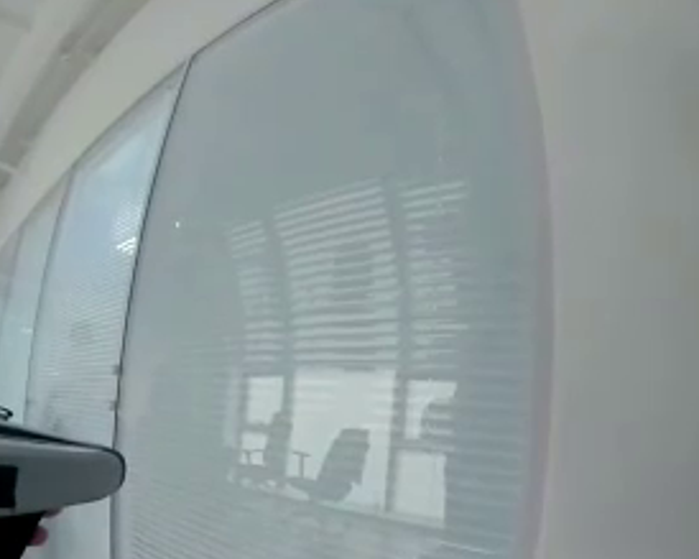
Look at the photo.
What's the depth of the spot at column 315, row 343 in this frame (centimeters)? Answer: Its depth is about 66.6 cm.
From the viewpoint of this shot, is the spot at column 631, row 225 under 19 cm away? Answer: No.
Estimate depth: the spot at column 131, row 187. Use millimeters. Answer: Somewhere near 1325 mm.
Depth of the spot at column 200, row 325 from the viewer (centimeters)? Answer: About 85.8 cm from the camera.
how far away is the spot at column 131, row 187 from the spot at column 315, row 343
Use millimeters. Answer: I'd say 1071 mm.
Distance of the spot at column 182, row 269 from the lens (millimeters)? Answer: The spot at column 182, row 269 sits about 966 mm away.
